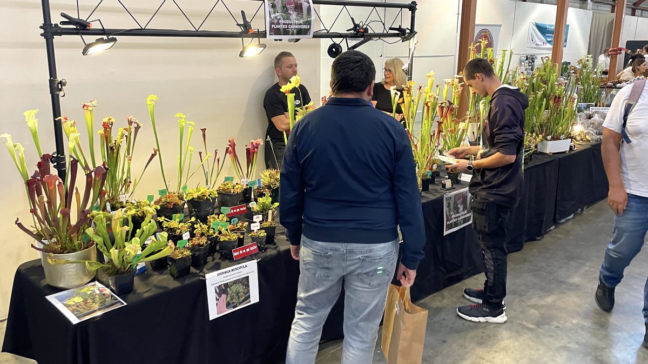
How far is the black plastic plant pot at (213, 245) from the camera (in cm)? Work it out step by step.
Edge pixels: (212, 236), (213, 255)
Real span ≈ 8.1 cm
Apparent span = √((213 - 212)² + (255 - 236)²) = 19 px
Focal length ≈ 470 px
Distance = focal length · real span / apparent span = 470 · 8.1 / 19 = 200.4 cm
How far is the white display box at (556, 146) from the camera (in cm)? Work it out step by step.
Edge pixels: (537, 148), (570, 145)
Real span ≈ 28.7 cm
Apparent span = √((570 - 537)² + (148 - 145)²) = 33 px
Distance = focal length · real span / apparent span = 470 · 28.7 / 33 = 408.8 cm
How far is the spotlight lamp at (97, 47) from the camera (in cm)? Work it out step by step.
Edge pixels: (82, 50), (117, 40)
Real span ≈ 18.5 cm
Apparent span = √((117 - 82)² + (50 - 40)²) = 36 px
Distance = focal length · real span / apparent span = 470 · 18.5 / 36 = 241.5 cm
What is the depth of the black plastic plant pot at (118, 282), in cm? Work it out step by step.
Edge pixels: (95, 276), (134, 278)
Real span ≈ 14.2 cm
Apparent span = √((134 - 95)² + (278 - 276)²) = 39 px
Distance = focal length · real span / apparent span = 470 · 14.2 / 39 = 171.1 cm
